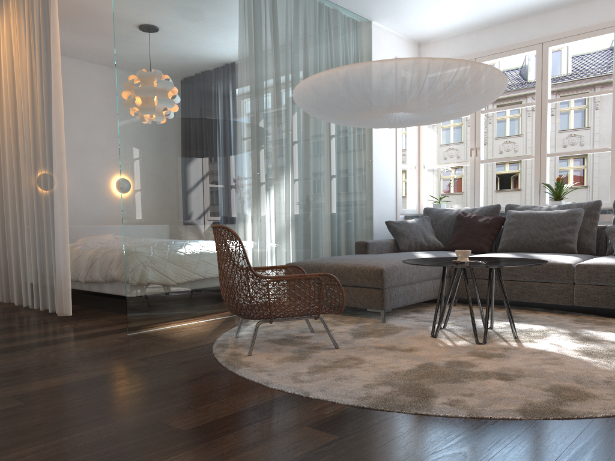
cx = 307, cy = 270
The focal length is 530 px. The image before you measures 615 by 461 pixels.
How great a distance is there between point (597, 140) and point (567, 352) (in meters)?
59.6

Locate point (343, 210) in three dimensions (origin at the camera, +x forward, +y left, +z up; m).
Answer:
(5.22, -0.35, 0.59)

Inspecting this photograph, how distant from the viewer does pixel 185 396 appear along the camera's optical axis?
2.21 meters

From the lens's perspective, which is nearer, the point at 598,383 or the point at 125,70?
the point at 598,383

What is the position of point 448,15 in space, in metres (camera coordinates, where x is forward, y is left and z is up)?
(5.32, -1.41, 2.56)

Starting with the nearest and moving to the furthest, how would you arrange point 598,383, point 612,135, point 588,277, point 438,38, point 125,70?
point 598,383 → point 125,70 → point 588,277 → point 612,135 → point 438,38

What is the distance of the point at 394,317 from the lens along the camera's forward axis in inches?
156

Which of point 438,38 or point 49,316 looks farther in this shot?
point 438,38

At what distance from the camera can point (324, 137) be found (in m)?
4.95

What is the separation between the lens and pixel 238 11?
413 centimetres

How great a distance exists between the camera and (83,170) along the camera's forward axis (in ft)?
21.7

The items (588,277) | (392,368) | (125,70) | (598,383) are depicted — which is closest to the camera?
(598,383)

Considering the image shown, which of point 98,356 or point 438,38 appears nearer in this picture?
point 98,356

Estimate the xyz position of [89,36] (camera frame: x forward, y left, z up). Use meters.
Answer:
(5.73, 2.35, 2.53)

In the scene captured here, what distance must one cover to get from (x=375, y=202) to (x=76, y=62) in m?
4.08

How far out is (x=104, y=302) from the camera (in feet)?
15.2

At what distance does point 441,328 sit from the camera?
3485 millimetres

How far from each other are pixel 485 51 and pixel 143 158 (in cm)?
396

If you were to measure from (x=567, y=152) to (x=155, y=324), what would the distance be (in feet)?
13.7

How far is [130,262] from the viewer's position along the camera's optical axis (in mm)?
3521

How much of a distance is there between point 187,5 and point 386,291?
2.48 meters

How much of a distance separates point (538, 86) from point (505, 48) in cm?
55

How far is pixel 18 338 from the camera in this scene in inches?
137
